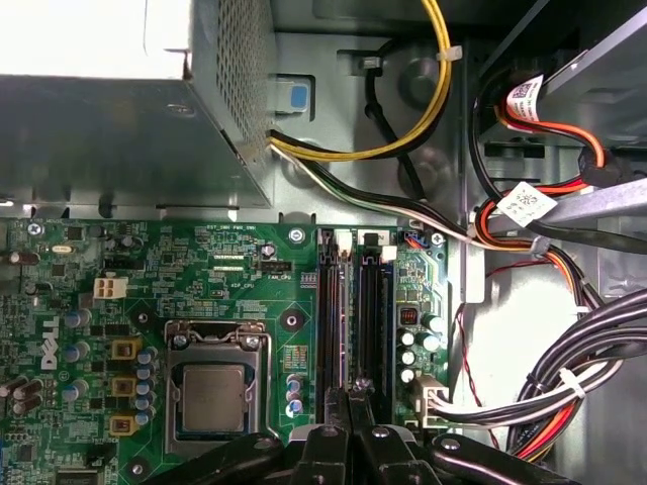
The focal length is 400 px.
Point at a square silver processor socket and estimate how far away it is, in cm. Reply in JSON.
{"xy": [212, 388], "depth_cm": 19.6}
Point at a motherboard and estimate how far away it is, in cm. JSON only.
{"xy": [160, 341], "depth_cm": 20.1}
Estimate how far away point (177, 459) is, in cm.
19.7
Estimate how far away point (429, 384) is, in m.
0.19
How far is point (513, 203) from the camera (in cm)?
14.0
